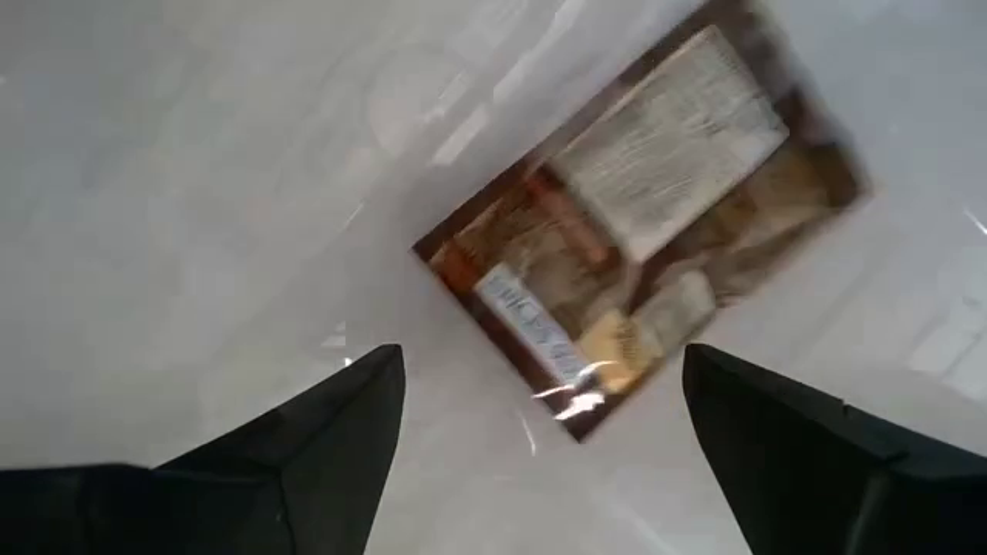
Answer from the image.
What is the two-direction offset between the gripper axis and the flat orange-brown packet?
32mm to the right and 16mm up.
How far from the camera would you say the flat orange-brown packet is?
147mm.
